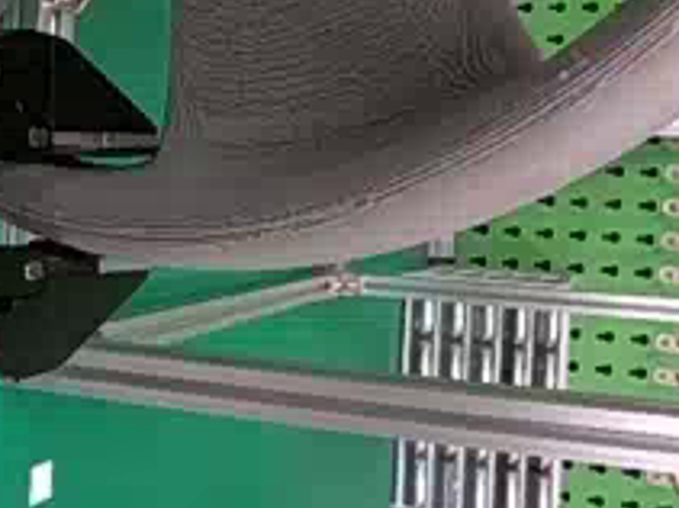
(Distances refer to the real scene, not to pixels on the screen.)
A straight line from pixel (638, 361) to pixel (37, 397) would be 88.2 cm long.
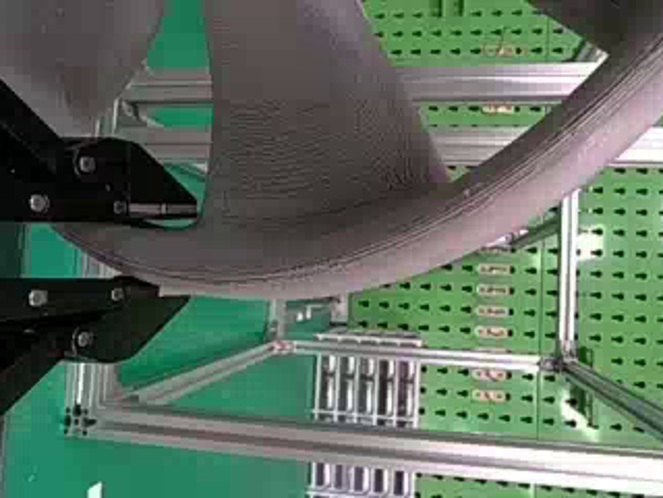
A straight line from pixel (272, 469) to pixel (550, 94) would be 68.7 cm long.
